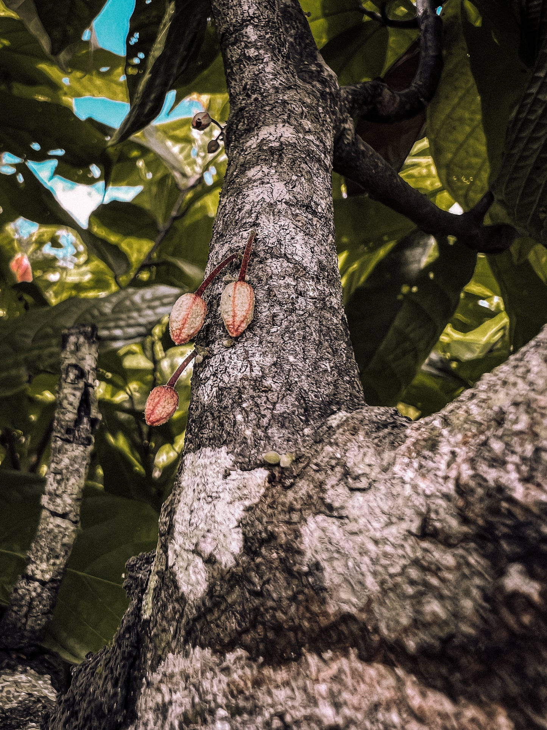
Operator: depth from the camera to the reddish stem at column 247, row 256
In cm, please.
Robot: 9.4 cm.
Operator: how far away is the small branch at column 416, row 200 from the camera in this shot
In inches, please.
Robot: 6.0 in.
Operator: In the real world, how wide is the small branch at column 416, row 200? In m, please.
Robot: 0.006 m.
